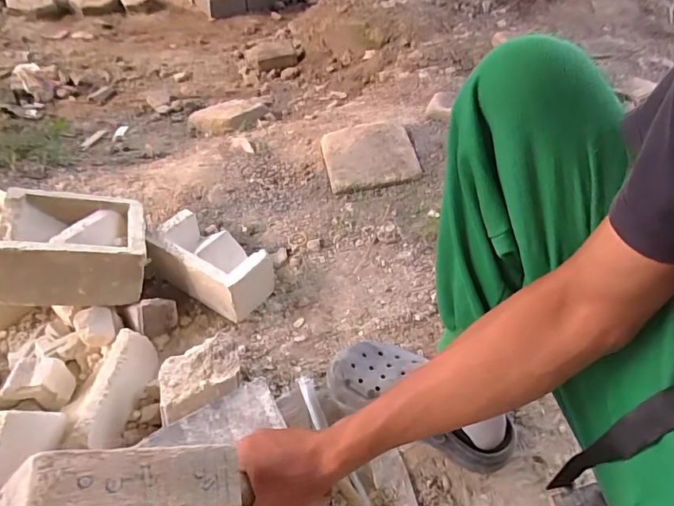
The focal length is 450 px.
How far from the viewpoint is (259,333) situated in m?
0.783

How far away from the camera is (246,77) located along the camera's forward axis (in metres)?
1.817

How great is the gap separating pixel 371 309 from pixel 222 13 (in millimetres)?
2023

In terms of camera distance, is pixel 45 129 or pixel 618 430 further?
pixel 45 129

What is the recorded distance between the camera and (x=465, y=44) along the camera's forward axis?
1.494 metres

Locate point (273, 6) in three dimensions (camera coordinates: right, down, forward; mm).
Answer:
(-332, -1315, 2446)

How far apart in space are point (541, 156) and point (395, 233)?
0.545m

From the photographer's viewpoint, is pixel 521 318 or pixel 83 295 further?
pixel 83 295

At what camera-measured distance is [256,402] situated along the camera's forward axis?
0.614 metres

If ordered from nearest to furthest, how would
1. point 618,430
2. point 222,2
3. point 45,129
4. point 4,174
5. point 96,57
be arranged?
point 618,430, point 4,174, point 45,129, point 96,57, point 222,2

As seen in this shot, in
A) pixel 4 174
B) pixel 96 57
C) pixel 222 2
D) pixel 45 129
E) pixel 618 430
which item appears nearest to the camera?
pixel 618 430

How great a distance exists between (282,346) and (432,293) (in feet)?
0.911

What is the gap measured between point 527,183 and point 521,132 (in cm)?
4.3

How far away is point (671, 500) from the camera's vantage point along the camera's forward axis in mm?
313

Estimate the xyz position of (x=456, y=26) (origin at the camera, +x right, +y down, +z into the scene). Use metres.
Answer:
(0.418, -0.786, 1.553)

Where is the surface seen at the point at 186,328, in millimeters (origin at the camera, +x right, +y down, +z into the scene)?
(-254, 129, 792)

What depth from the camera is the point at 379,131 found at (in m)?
1.044

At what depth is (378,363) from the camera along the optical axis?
648mm

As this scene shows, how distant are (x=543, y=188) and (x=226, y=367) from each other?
18.43 inches

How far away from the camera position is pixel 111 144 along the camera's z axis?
1.436 metres

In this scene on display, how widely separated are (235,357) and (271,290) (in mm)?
208

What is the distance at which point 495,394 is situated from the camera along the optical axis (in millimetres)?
361

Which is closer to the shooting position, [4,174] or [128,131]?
[4,174]
